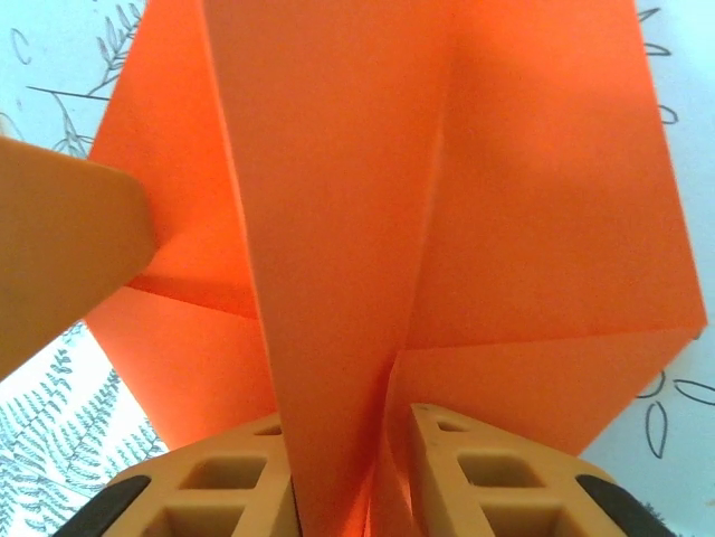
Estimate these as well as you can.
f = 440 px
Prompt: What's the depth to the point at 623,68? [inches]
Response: Depth: 2.9 inches.

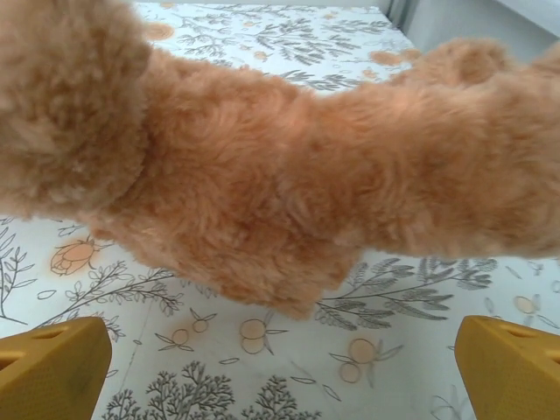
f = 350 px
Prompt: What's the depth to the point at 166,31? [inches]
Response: Depth: 12.8 inches.

